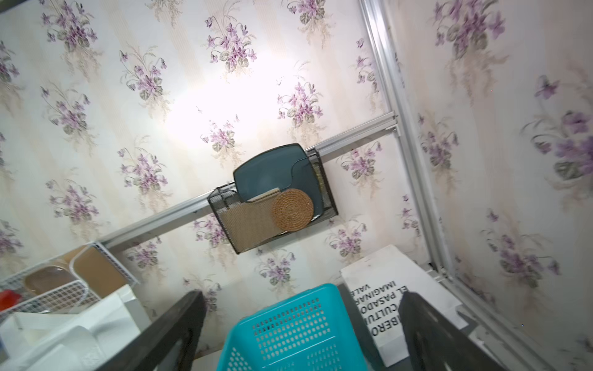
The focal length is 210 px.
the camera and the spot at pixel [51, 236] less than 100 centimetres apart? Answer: yes
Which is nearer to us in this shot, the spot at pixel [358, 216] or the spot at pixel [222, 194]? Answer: the spot at pixel [222, 194]
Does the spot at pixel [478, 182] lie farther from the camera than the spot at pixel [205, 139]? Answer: no
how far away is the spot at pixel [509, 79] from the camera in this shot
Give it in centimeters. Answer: 27.6 centimetres
